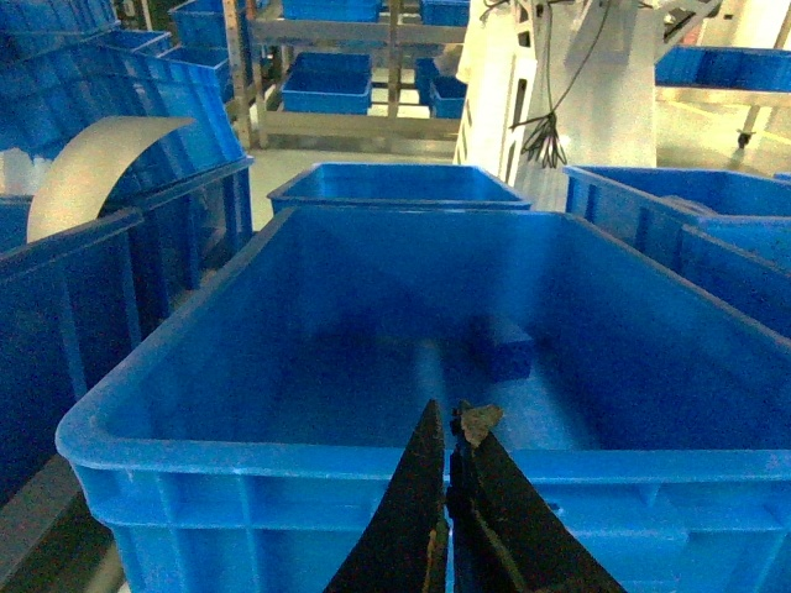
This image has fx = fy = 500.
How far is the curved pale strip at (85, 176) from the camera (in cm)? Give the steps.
Actual size ≈ 16.3 cm
Edge pixels: (27, 235), (145, 117)
Size in the image = √((145 - 27)² + (235 - 117)²) = 167 px
Distance from the camera = focal length × actual size / size in the image = 500 × 16.3 / 167 = 48.8 cm
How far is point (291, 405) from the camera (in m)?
0.468
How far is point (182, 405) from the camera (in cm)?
24.2
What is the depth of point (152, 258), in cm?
56.6
